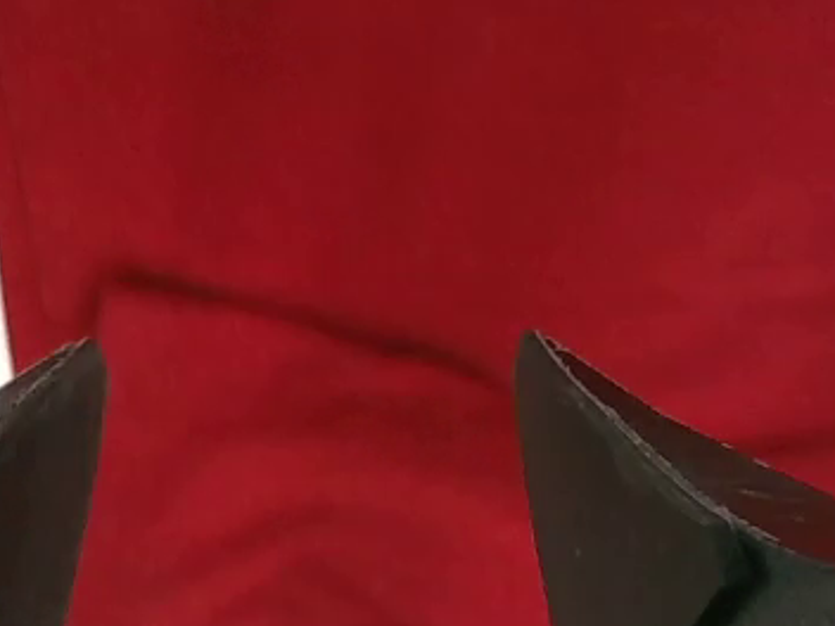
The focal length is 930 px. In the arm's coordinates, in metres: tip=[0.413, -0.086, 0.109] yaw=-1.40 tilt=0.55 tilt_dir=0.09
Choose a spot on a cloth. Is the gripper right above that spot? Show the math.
Cloth: pixel (352, 107)
Going straight down, the gripper lands at: (291, 196)
Offset right in the image ≈ 0.016 m
Offset up in the image ≈ 0.023 m
Image right, in the arm's axes = (cos(yaw), sin(yaw)) = (cos(-1.40), sin(-1.40)) = (0.170, -0.985)
Image up, in the arm's axes = (-sin(yaw), cos(yaw)) = (0.985, 0.170)
Move = offset right * image right + offset up * image up = 0.016 * (0.170, -0.985) + 0.023 * (0.985, 0.170) = (0.025, -0.012) m
Goal = tip + move = (0.413, -0.086) + (0.025, -0.012) = (0.438, -0.098) m
Length of the move = sqrt(0.025^2 + (-0.012)^2) = 0.028 m
Lined up (within 0.02 m)? 0.028 >= 0.02, so no
